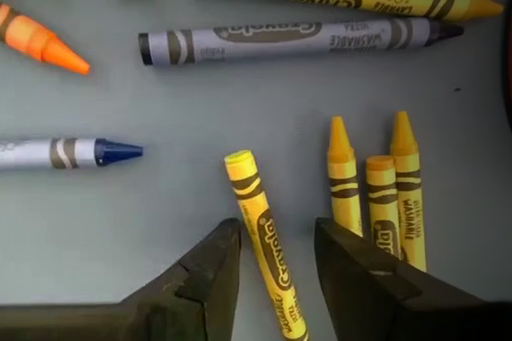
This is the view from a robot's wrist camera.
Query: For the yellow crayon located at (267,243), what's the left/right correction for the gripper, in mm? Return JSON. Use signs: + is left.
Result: {"left_mm": 3}
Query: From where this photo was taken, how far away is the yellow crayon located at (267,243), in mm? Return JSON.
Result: {"value_mm": 103}
